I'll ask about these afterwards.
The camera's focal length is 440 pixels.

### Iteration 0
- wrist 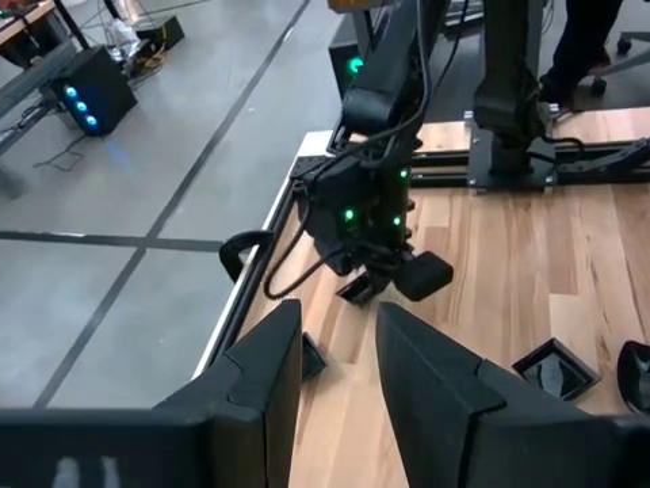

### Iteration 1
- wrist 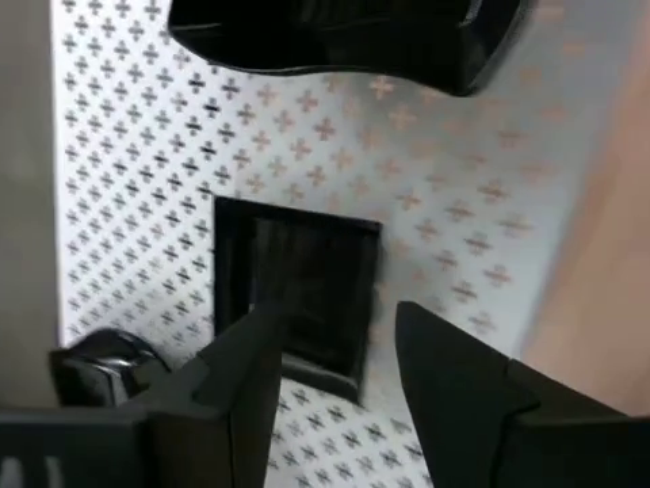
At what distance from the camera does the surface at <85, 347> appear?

0.2 m

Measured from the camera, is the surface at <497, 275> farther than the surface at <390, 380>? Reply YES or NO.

NO

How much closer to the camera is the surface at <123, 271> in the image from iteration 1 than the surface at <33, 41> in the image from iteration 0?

2.8 m

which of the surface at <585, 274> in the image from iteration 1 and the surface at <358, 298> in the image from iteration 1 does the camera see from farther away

the surface at <585, 274> in the image from iteration 1

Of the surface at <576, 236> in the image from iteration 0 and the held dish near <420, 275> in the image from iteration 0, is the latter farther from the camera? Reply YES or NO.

NO

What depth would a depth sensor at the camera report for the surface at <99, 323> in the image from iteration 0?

1.9 m

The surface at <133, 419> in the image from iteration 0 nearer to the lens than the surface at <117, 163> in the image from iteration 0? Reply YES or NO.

YES

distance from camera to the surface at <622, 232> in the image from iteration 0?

0.6 m

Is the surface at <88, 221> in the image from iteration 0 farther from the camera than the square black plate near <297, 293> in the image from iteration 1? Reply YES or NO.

YES

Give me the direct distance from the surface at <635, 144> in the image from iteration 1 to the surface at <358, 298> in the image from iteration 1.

0.2 m

